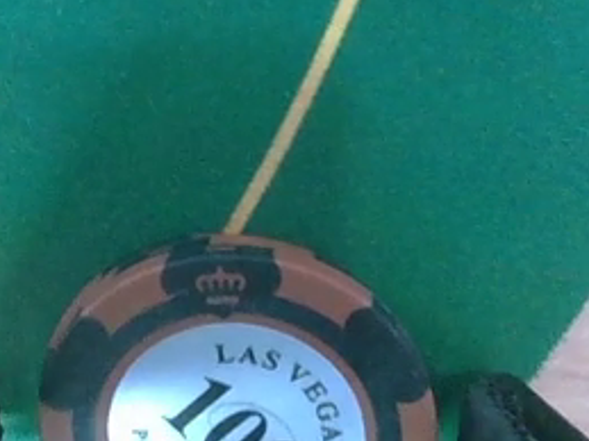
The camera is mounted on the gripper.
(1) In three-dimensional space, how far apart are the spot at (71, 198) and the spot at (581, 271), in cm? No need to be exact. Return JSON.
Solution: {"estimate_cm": 5}
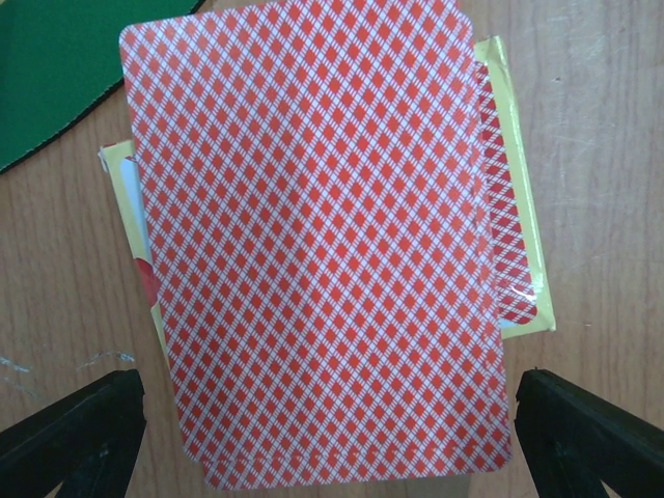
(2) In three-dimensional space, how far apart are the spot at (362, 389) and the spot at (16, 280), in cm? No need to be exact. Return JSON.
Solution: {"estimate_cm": 11}
